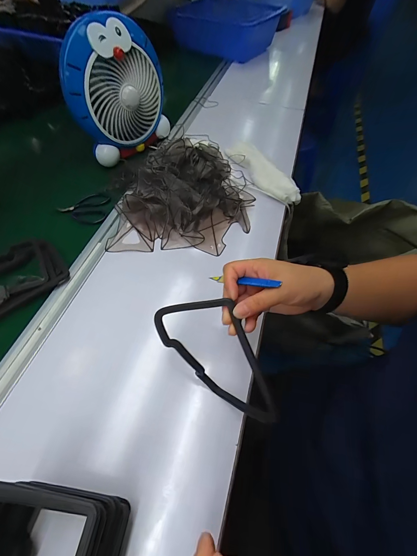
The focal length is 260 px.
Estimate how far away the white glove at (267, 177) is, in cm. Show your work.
Edges: (232, 147), (297, 203)
Actual size ~ 19.8 cm
Size in the image = sqrt((297 - 232)**2 + (203 - 147)**2) = 86 px
Depth = focal length * actual size / size in the image = 260 * 19.8 / 86 = 59.9 cm
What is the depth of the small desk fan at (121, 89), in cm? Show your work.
Edges: (79, 18), (147, 147)
Actual size ~ 32.0 cm
Size in the image = sqrt((147 - 79)**2 + (147 - 18)**2) = 146 px
Depth = focal length * actual size / size in the image = 260 * 32.0 / 146 = 57.0 cm
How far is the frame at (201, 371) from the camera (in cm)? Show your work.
Edges: (213, 299), (262, 423)
Actual size ~ 16.3 cm
Size in the image = sqrt((262 - 213)**2 + (423 - 299)**2) = 133 px
Depth = focal length * actual size / size in the image = 260 * 16.3 / 133 = 31.9 cm
